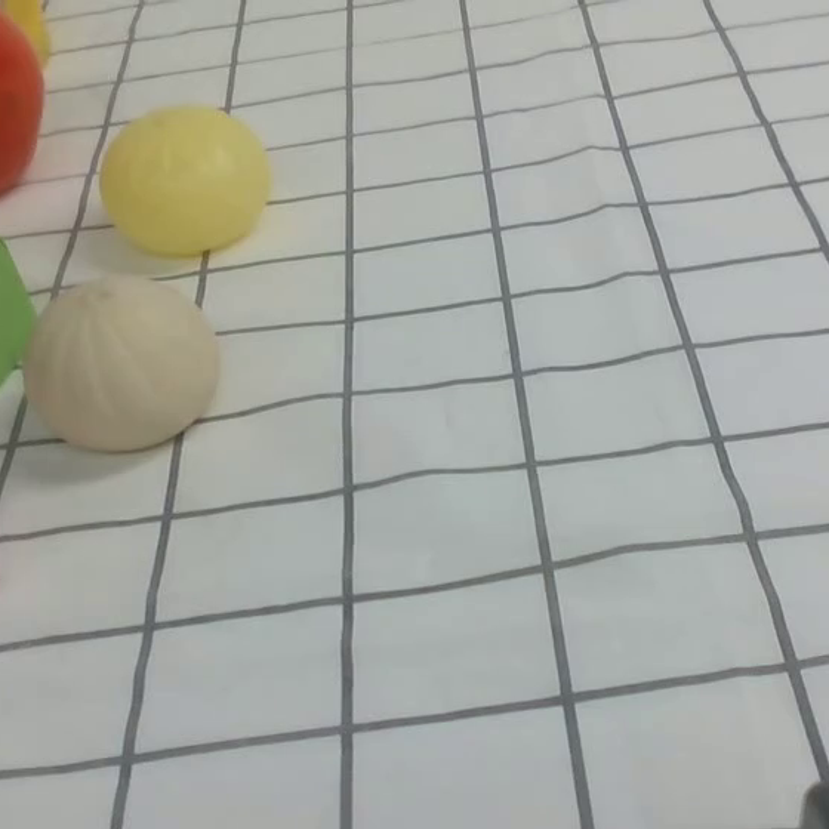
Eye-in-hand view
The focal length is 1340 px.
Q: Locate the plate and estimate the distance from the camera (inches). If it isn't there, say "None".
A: None
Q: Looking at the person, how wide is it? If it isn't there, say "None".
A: None
